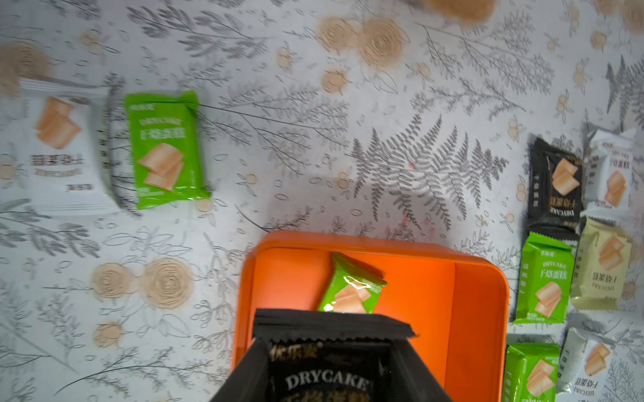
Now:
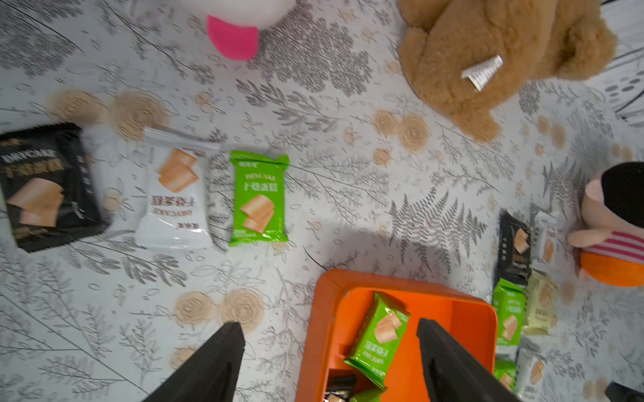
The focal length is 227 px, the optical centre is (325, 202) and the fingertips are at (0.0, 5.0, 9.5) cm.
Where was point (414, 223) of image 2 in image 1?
[389, 166]
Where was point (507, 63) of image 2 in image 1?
out of view
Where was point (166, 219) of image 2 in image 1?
[53, 182]
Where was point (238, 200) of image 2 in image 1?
[136, 152]
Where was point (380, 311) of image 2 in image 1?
[337, 280]
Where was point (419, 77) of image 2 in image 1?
out of view
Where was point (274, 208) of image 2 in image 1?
[183, 158]
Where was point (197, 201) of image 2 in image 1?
[85, 158]
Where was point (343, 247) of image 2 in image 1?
[289, 202]
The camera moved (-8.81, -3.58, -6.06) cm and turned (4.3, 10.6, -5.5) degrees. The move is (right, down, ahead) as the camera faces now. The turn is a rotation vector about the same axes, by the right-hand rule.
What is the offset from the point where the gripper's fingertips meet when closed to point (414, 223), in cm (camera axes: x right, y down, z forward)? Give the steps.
Match in image 1: (389, 166)
Lens distortion: small
Without the rotation = (389, 166) rotated by (-4.3, -10.6, 5.5) degrees = (347, 188)
Disparity in x = 347 - 414 = -67 px
Pixels from centre = 347 - 325 = 22 px
Depth = (focal length * move right - pixels from centre * move ahead) / disparity = (227 * (-8.81) - 22 * (-6.06)) / (-67) = (-1999.87 - (-133.32)) / (-67) = -1866.55 / (-67) = 27.9 cm
Right of the camera ~ 10.9 cm
Down from the camera ~ 2.4 cm
Offset = (right, down, depth) - fingertips = (10.9, 2.4, 27.9) - (0.0, 5.0, 9.5) = (10.9, -2.6, 18.4) cm
If I closed now, would that point be between the fingertips? no
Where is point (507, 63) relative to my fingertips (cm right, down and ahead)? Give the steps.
Match in image 1: out of view, so can't triangulate
Depth by eye ~ 20.3 cm
Right of the camera ~ 16.4 cm
Down from the camera ~ -11.7 cm
Offset = (right, down, depth) - fingertips = (16.4, -11.7, 20.3) - (0.0, 5.0, 9.5) = (16.4, -16.7, 10.8) cm
If I closed now, would that point be between the fingertips? no
